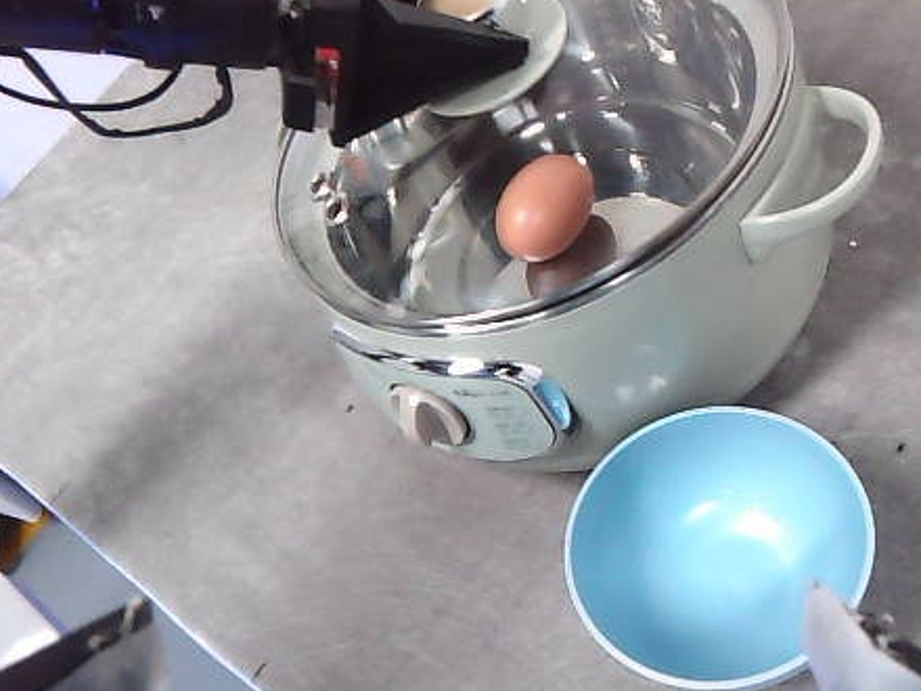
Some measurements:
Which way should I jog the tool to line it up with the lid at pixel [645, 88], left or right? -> Right
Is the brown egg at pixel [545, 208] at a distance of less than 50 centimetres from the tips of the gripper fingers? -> Yes
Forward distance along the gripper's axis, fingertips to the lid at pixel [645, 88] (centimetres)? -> Approx. 38.3 centimetres
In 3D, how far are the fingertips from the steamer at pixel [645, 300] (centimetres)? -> Approx. 24.5 centimetres
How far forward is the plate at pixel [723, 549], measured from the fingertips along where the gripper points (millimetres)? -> Approx. 252 millimetres
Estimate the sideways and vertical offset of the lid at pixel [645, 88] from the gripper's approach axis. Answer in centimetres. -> Right: 7.6 centimetres, up: 6.6 centimetres
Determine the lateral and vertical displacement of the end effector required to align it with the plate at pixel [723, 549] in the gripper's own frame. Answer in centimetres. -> Right: 10.1 centimetres, down: 12.0 centimetres
